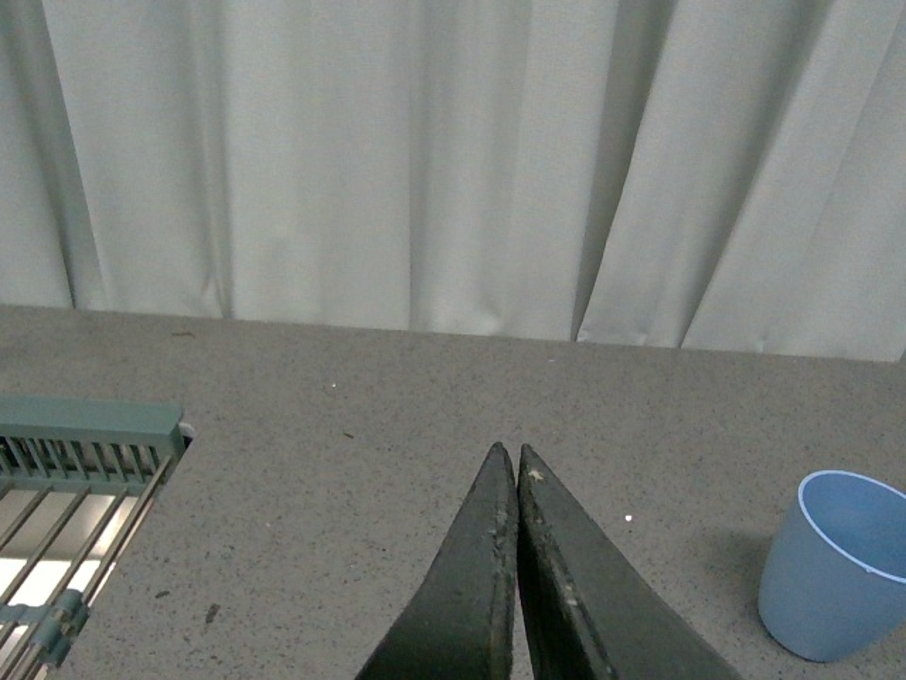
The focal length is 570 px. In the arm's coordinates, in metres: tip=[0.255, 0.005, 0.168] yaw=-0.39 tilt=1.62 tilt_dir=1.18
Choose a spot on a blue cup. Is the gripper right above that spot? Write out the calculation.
Blue cup: at (831, 598)
Where the gripper would land: below the picture
Offset right in the picture ≈ 0.212 m
Offset up in the picture ≈ 0.136 m
Picture right, in the arm's axes = (cos(yaw), sin(yaw)) = (cos(-0.39), sin(-0.39)) = (0.925, -0.380)
Picture up, in the arm's axes = (-sin(yaw), cos(yaw)) = (0.380, 0.925)
Move = offset right × picture right + offset up × picture up = 0.212 × (0.925, -0.380) + 0.136 × (0.380, 0.925) = (0.248, 0.045) m
New position = tip + move = (0.255, 0.005) + (0.248, 0.045) = (0.503, 0.050) m
Length of the move = √(0.248² + 0.045²) = 0.252 m
Lined up (within 0.02 m)? 0.252 ≥ 0.02, so no
